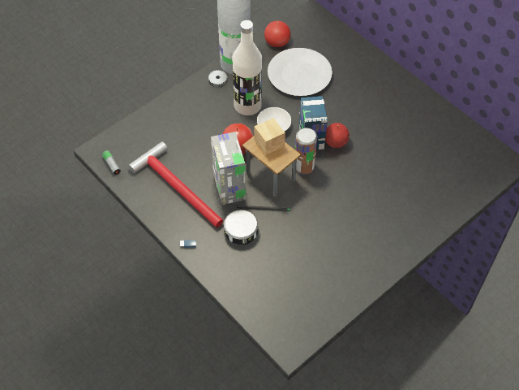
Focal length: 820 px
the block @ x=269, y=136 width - 0.08 m
